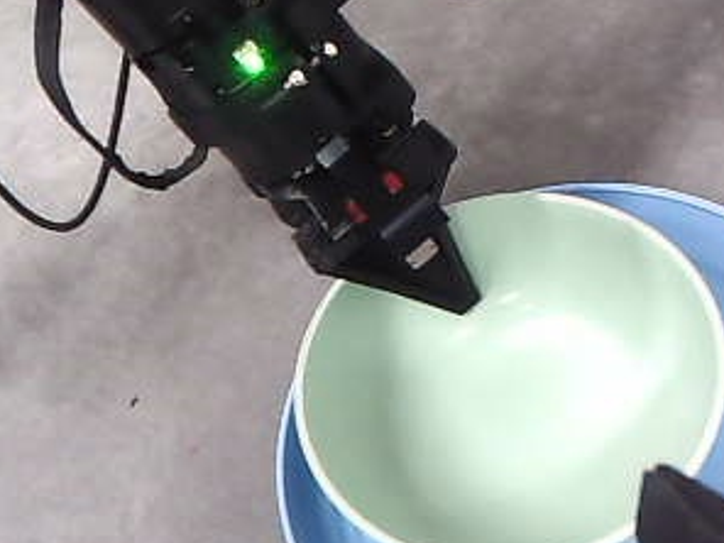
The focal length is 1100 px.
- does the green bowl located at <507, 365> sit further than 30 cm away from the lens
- yes
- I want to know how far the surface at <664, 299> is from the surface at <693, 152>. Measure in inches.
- around 4.1 in
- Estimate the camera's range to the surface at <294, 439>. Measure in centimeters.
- around 40.8 cm
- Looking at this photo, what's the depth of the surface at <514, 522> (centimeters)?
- around 36.9 cm
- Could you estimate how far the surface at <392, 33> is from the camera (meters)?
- around 0.552 m
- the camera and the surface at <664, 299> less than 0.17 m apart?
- no
